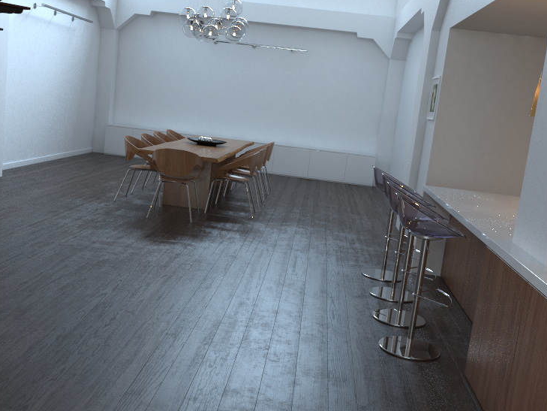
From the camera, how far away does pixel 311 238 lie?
25.0 feet

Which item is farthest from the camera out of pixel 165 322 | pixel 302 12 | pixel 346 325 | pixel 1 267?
pixel 302 12

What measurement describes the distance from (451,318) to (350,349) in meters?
1.28

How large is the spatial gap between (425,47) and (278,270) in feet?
13.1

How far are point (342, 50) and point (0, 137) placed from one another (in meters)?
7.14

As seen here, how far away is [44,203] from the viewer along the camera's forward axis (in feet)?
25.7

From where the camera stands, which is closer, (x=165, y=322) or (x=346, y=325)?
(x=165, y=322)

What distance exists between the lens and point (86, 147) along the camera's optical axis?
44.7 ft

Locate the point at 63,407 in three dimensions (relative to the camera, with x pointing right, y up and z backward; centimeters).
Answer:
(-98, -94, -306)

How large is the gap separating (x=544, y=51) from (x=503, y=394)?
206 inches

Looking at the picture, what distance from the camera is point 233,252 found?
6.48 m

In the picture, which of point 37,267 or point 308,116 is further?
point 308,116

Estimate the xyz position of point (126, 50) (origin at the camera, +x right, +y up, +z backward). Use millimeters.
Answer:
(-3083, 3238, -13925)

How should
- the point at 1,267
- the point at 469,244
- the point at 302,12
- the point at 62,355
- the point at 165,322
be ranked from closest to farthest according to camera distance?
the point at 62,355, the point at 165,322, the point at 1,267, the point at 469,244, the point at 302,12

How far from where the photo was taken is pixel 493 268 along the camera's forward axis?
372 cm

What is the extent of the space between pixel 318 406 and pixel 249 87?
11.0 metres

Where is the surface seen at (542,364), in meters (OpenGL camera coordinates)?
(1.13, -0.67, -2.81)

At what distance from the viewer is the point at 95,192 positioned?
29.5 ft

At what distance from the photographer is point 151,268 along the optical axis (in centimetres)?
558

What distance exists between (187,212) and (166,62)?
6442 millimetres

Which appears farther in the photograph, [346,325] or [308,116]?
[308,116]

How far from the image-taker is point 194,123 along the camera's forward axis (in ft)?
46.1

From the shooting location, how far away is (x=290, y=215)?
9004 mm
